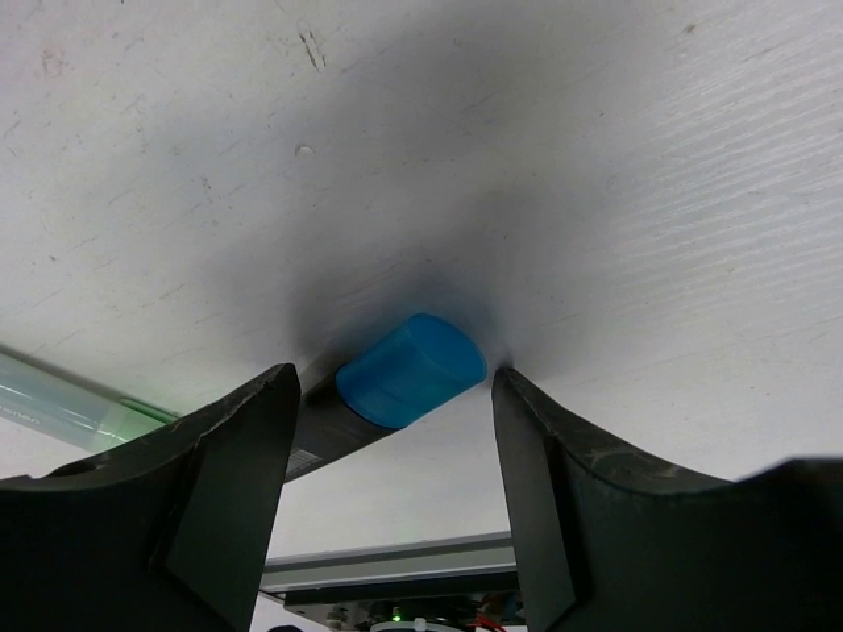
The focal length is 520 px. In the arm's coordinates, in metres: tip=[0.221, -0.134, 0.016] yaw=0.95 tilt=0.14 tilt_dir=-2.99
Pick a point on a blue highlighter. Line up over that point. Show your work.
Blue highlighter: at (426, 362)
Where the gripper would land: (393, 378)
Error right in the image ≈ 0.010 m
Error up in the image ≈ 0.022 m
Image right, in the arm's axes = (cos(yaw), sin(yaw)) = (cos(0.95), sin(0.95)) = (0.582, 0.813)
Image up, in the arm's axes = (-sin(yaw), cos(yaw)) = (-0.813, 0.582)
Move = error right × image right + error up × image up = 0.010 × (0.582, 0.813) + 0.022 × (-0.813, 0.582) = (-0.012, 0.021) m
Goal = tip + move = (0.221, -0.134) + (-0.012, 0.021) = (0.209, -0.113) m
Length of the move = √((-0.012)² + 0.021²) = 0.024 m
Lined up already (within 0.02 m)? 0.024 ≥ 0.02, so no
